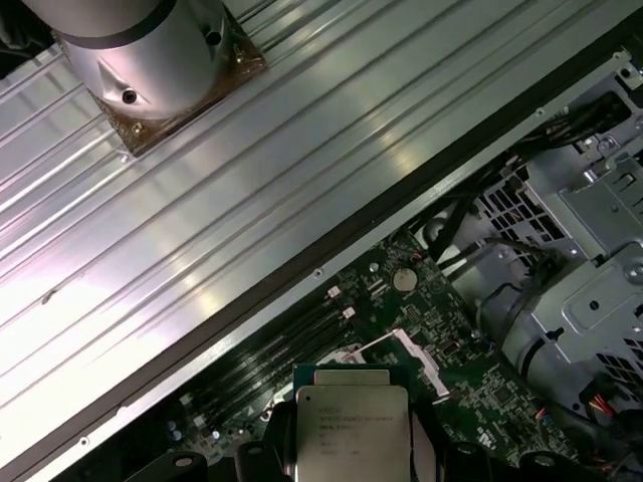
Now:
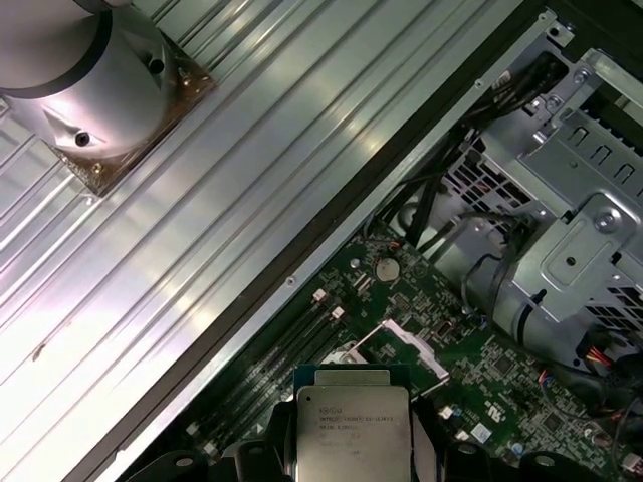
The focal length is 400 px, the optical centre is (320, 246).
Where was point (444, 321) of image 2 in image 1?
[452, 341]
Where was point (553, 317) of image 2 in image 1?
[565, 357]
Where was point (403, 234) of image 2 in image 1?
[426, 247]
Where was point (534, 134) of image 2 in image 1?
[585, 172]
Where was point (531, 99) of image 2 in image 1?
[586, 137]
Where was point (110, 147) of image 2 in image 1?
[153, 109]
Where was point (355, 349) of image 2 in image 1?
[359, 352]
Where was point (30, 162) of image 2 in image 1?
[73, 110]
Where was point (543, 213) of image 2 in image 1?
[574, 252]
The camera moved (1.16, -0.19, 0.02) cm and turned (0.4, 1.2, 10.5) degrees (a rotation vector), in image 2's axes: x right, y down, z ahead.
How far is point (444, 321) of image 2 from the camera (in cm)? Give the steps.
In image 1: (452, 341)
Lens distortion: small
Without the rotation = (452, 341) rotated by (-0.4, -1.2, -10.5) degrees = (458, 318)
Parallax in x = 458 - 444 = 14 px
Pixels from centre = 458 - 320 = 138 px
Depth = (focal length * move right - pixels from centre * move ahead) / parallax = (400 * 1.16 - 138 * 0.02) / 14 = (464 - 2.76) / 14 = 461.24 / 14 = 32.9 cm
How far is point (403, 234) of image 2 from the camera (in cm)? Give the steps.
In image 1: (426, 247)
Lens distortion: small
Without the rotation = (426, 247) rotated by (-0.4, -1.2, -10.5) degrees = (416, 231)
Parallax in x = 416 - 403 = 13 px
Pixels from centre = 416 - 320 = 96 px
Depth = (focal length * move right - pixels from centre * move ahead) / parallax = (400 * 1.16 - 96 * 0.02) / 13 = (464 - 1.92) / 13 = 462.08 / 13 = 35.5 cm
